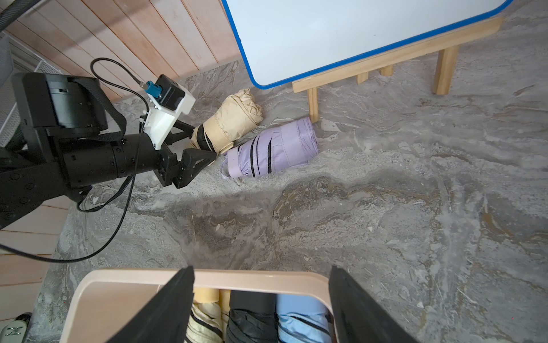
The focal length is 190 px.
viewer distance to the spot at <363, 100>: 32.3 cm
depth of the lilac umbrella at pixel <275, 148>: 30.7 cm
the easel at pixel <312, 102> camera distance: 31.1 cm
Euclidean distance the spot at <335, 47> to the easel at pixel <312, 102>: 7.9 cm
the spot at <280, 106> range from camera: 38.3 cm
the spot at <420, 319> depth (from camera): 21.3 cm
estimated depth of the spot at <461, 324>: 20.1 cm
